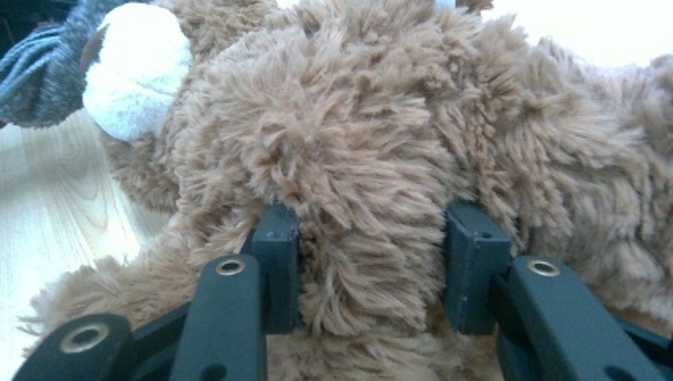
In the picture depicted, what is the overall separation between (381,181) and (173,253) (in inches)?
2.47

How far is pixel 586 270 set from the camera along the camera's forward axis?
87 millimetres

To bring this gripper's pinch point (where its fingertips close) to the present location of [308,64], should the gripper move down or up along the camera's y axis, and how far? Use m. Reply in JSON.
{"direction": "up", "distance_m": 0.040}

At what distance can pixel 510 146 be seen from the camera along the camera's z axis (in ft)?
0.279

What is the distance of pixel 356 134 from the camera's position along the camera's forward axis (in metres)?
0.084

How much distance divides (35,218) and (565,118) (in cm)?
32.3

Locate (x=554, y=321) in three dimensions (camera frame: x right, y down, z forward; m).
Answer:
(0.034, 0.021, 0.054)

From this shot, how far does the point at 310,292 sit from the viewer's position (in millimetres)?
84

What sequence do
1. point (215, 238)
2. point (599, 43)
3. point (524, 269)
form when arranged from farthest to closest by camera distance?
1. point (599, 43)
2. point (215, 238)
3. point (524, 269)

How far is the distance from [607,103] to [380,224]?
0.066 metres

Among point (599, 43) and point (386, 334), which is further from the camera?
point (599, 43)

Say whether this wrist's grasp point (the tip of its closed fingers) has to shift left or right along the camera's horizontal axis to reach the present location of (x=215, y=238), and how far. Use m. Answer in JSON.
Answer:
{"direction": "left", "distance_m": 0.042}

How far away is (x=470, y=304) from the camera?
0.248 feet

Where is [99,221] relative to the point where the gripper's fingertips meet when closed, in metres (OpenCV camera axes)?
(-0.169, 0.015, 0.119)

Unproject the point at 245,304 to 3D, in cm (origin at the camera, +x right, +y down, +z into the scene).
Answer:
(-1.5, 1.9, 5.7)

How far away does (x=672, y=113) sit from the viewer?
0.264 feet

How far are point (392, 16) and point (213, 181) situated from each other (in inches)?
2.65

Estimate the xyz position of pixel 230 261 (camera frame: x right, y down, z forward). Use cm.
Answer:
(-2.1, 1.4, 7.0)

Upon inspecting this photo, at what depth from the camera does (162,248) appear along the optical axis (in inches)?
3.96

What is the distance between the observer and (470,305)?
76 millimetres

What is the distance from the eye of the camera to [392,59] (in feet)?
0.292

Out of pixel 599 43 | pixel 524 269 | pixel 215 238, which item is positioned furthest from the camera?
pixel 599 43

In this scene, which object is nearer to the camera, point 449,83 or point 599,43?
point 449,83

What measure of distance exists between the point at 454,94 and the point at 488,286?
0.047m

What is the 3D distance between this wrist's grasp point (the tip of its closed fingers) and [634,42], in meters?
0.275
